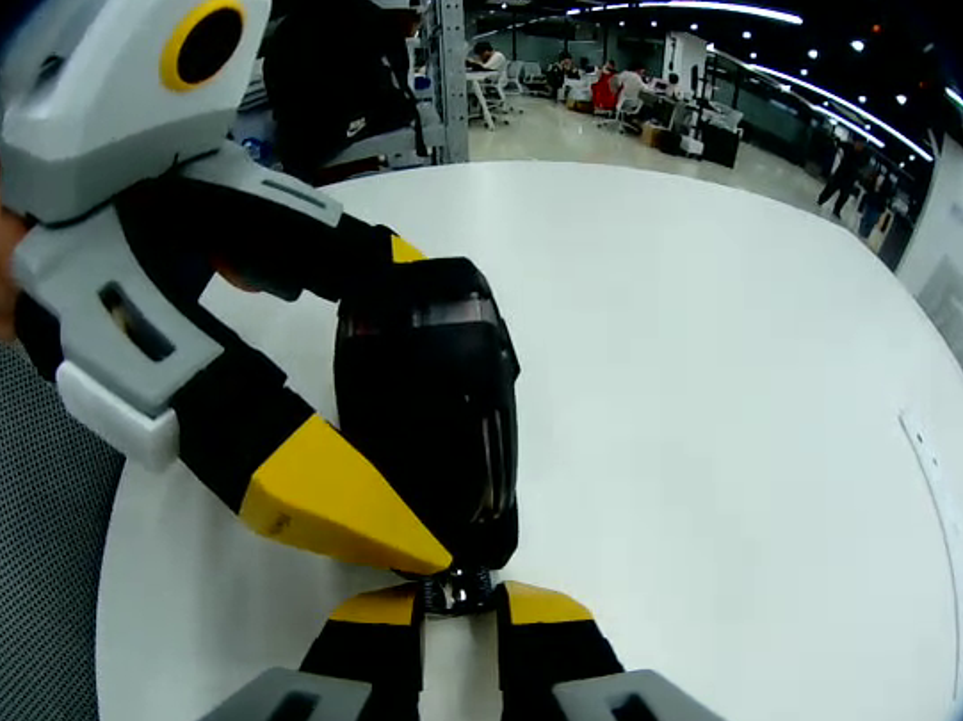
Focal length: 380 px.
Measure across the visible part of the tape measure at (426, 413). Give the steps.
Physical size ≈ 4.3 cm
Endpoints: (339, 413), (517, 413)
Size in the image = 517 − 339 = 178 px
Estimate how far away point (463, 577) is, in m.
0.11
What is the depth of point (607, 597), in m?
0.12
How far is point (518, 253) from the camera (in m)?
0.25
